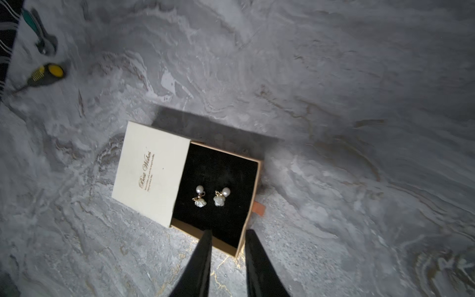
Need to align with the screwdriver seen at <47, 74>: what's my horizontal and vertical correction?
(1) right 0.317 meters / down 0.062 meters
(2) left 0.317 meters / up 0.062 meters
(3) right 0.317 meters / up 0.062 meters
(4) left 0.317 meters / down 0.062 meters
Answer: (2)
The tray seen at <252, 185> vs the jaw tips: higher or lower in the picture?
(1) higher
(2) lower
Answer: (1)
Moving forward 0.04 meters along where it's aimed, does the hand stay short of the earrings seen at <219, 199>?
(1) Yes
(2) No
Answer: (1)
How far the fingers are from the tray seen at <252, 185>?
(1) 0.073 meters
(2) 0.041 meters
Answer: (1)
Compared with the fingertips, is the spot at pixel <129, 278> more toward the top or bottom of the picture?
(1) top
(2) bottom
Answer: (2)
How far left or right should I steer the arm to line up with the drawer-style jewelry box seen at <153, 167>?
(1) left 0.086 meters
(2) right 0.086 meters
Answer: (1)
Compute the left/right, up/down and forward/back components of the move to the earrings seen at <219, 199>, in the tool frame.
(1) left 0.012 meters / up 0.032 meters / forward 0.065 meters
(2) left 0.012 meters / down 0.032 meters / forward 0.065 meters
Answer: (2)
